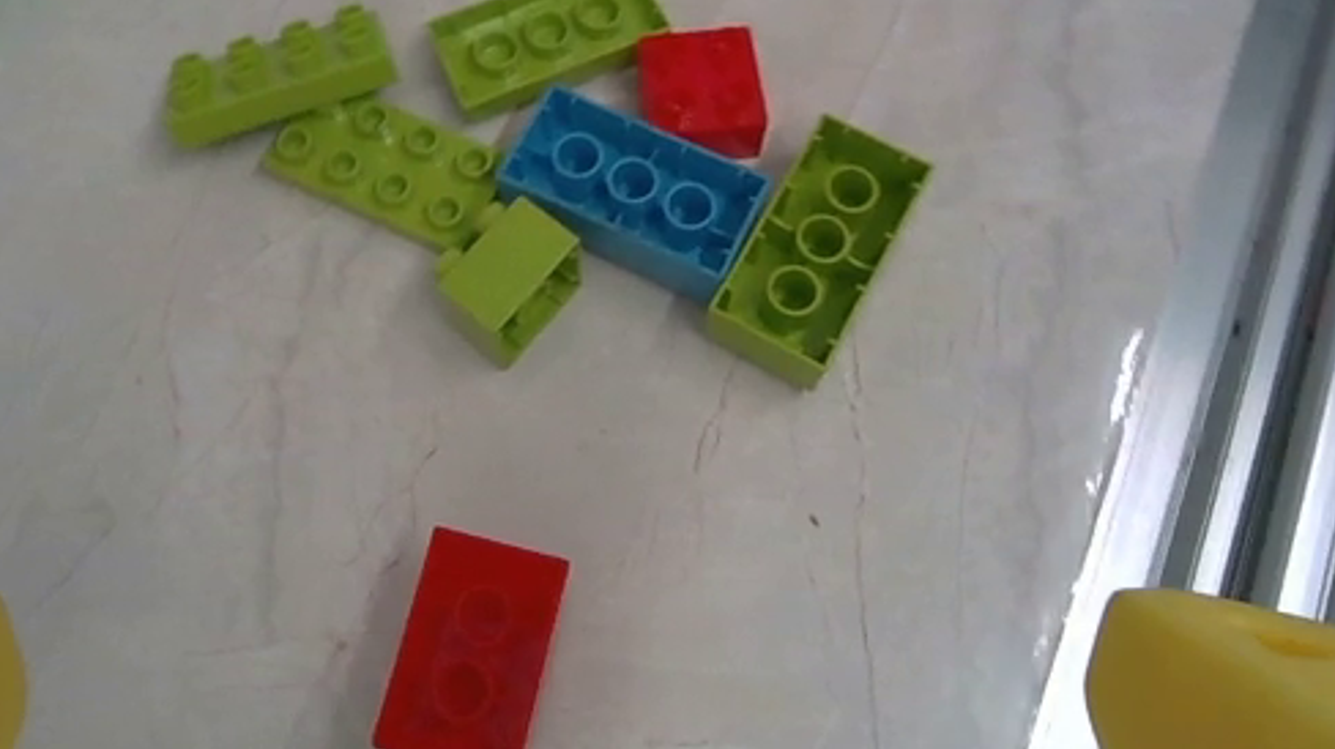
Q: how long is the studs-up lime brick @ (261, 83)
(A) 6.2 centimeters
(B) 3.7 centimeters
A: (A)
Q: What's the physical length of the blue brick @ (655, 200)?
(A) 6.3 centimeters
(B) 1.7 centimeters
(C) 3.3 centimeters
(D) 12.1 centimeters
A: (A)
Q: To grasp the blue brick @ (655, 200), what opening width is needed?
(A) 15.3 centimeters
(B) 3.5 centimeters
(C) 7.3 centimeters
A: (B)
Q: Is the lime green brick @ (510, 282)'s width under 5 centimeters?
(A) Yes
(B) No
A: (A)
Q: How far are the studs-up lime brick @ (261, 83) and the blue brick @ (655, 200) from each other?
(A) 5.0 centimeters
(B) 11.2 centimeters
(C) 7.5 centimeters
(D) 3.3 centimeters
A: (B)
